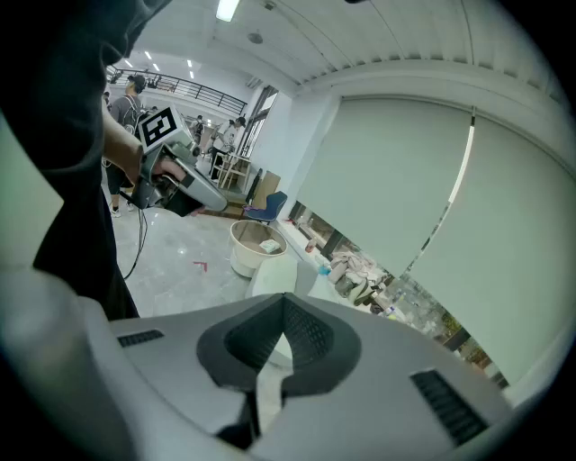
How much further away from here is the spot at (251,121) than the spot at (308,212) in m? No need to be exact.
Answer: Something like 2.5 meters.
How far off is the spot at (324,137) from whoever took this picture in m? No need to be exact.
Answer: It's about 1.8 meters away.
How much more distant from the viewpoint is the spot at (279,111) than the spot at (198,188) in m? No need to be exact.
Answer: The spot at (279,111) sits 2.5 meters further back.
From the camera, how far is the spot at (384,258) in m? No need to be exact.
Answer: Approximately 1.1 meters.
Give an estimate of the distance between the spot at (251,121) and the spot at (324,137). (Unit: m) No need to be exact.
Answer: Around 4.6 meters.
